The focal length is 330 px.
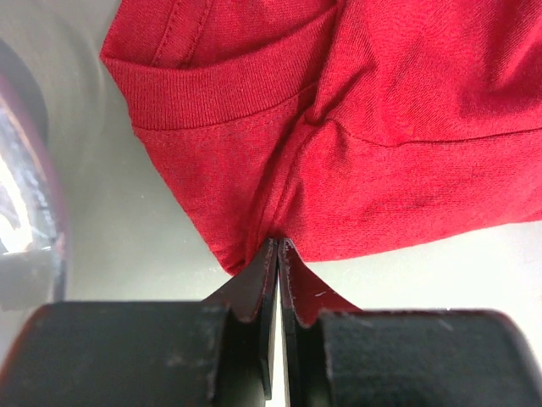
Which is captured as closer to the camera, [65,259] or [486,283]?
[65,259]

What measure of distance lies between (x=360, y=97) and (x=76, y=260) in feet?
0.422

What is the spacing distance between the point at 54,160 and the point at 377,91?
0.118m

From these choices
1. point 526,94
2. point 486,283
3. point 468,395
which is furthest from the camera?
point 486,283

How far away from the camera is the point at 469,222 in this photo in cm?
15.8

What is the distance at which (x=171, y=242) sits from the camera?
14.0cm

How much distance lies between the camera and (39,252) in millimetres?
128

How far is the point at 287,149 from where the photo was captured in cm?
12.5

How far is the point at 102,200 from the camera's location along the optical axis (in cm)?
12.5

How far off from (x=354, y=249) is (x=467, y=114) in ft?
0.237

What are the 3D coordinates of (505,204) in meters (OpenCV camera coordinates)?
(0.110, 0.000, 0.157)

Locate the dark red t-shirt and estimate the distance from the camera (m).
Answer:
(381, 127), 0.127 m

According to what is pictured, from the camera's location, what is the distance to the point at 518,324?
0.766 ft

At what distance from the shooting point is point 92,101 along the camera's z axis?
110 mm

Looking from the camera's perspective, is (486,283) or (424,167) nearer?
(424,167)

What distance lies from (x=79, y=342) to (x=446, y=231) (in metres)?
0.163

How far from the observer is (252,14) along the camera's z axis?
0.352ft

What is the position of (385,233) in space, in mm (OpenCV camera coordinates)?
(50, 13, 149)
